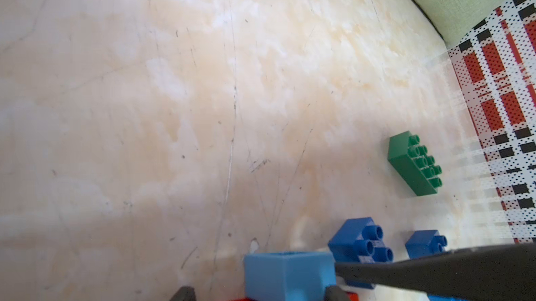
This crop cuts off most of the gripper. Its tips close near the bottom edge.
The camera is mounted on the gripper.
Which is closest to the gripper fingers — the green brick at pixel (409, 159) or the blue square brick at pixel (287, 278)?
Answer: The blue square brick
